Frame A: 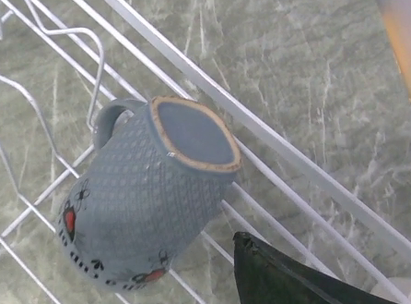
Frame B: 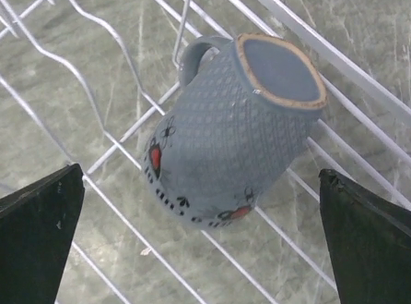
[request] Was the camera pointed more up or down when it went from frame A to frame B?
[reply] down
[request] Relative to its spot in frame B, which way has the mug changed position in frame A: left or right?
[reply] left
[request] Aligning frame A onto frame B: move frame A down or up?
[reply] up
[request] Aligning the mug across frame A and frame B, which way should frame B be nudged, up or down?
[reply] down
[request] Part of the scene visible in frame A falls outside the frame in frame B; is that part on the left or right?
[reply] right
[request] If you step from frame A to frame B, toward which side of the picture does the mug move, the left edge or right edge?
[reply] right edge
